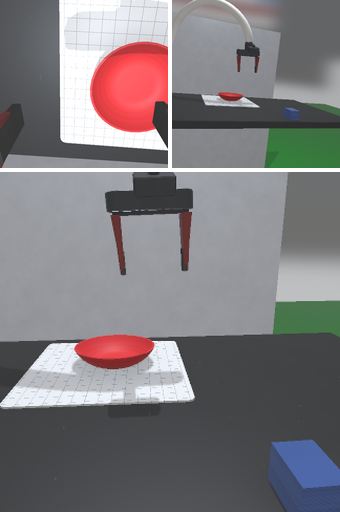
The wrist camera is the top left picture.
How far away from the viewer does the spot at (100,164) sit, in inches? Around 30.4 in.
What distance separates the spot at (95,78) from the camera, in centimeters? Around 24.6 cm.
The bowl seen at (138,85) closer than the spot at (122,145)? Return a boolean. True
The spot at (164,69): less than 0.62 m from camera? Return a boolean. True
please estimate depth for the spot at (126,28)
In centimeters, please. Around 24.6 cm.
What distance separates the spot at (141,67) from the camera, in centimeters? Around 26.0 cm.
